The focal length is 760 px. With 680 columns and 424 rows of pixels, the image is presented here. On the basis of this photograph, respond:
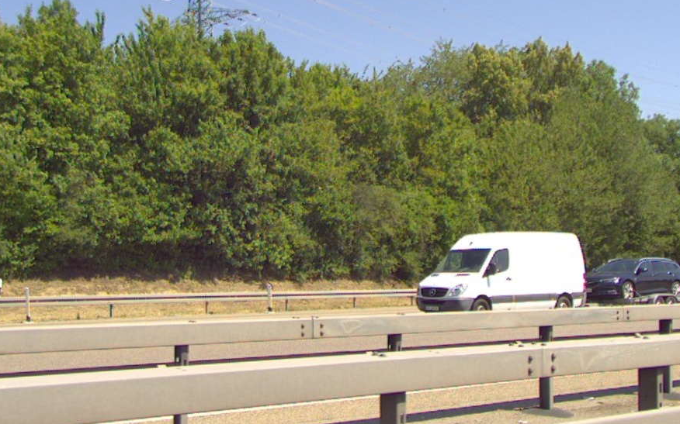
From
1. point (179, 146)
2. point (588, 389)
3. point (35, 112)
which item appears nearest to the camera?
point (588, 389)

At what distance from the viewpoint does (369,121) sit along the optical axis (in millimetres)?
45286

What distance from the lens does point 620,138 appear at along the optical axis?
189 ft

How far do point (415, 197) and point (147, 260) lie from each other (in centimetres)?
1839

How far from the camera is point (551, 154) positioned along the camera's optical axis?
52422 millimetres

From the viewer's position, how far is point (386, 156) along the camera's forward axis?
149ft

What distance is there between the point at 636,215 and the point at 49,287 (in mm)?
47559

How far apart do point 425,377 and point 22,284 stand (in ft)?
69.8

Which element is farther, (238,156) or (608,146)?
(608,146)

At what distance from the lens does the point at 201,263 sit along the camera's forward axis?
34076mm

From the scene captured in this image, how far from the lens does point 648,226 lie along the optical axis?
67152mm

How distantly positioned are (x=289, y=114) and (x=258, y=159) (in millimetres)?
4131

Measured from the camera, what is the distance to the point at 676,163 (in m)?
79.0

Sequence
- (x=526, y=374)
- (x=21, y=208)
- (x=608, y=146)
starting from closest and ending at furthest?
(x=526, y=374), (x=21, y=208), (x=608, y=146)

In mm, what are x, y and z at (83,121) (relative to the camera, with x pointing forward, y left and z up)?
(32573, 11264, 3850)

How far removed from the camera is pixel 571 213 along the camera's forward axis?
53.8 metres

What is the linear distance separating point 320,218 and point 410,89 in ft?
46.0

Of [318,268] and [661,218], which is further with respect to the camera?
[661,218]

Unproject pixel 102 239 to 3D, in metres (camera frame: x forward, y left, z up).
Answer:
(29.49, 9.47, -1.04)

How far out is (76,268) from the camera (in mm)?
29437

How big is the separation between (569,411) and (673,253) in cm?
6729

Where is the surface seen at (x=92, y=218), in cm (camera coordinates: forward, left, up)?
(2910, 973, -25)
